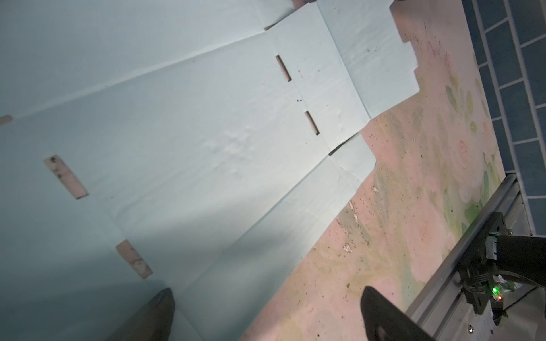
### What's the range from the camera to the point at (168, 101) in cm? A rough figure will do. Digits only.
11

### Who's farther from the camera here, the point at (260, 191) or the point at (308, 125)?
point at (308, 125)

### How far back from the point at (201, 184) is the point at (342, 245) along the optical axis in cm? A rough figure will do. Digits only.
5

### I'm wondering how far the point at (260, 191) is from the point at (308, 125). Give it in cm. A rough figure will do. Digits only.
7

### Distance from the point at (490, 257) to the point at (168, 101) in cm? A rough figure will do. Digits only.
45

